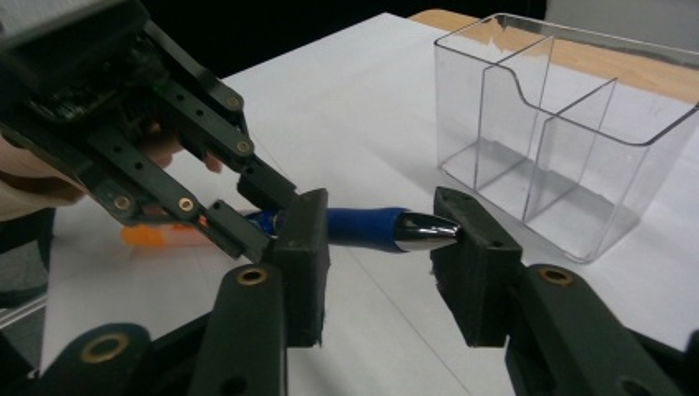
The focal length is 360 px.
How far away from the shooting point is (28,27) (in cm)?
11.4

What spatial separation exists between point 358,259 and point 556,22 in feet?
6.335

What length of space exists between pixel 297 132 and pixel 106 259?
0.651 ft

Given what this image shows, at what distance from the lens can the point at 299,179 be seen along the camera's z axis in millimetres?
311

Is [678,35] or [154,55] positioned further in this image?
[678,35]

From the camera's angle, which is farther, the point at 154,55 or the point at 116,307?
the point at 116,307

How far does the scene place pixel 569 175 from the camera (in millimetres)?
182

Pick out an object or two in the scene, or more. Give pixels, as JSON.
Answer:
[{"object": "pen", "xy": [363, 226]}]

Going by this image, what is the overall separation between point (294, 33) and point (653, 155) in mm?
974

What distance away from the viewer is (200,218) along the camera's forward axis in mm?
146

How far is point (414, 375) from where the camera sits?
180 mm

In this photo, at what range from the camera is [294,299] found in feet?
0.241

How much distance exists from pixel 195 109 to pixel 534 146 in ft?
0.560

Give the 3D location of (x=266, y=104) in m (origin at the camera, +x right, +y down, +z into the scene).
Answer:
(-0.096, -0.108, 0.417)

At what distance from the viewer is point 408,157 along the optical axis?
1.000 feet

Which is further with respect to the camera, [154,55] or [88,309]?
[88,309]

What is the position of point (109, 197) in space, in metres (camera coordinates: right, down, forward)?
(-0.090, 0.000, 0.133)

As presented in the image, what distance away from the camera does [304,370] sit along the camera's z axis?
0.191 m
